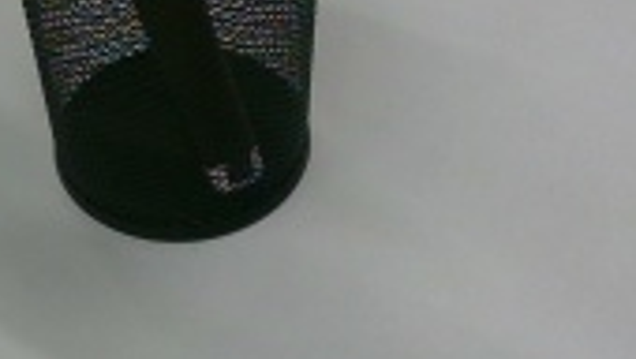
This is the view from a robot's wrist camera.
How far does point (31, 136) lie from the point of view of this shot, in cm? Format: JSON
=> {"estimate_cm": 26.3}
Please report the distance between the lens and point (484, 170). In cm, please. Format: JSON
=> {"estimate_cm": 26.6}
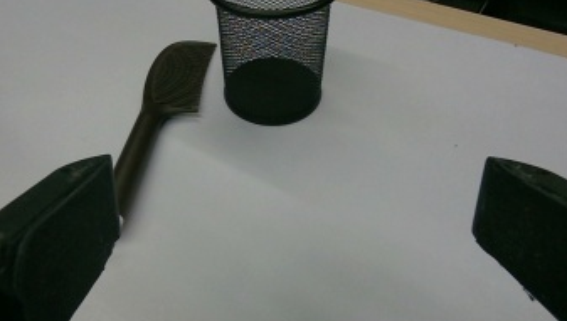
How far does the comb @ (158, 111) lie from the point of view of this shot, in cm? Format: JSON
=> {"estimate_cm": 28.0}
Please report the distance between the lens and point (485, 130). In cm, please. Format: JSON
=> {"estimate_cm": 29.1}
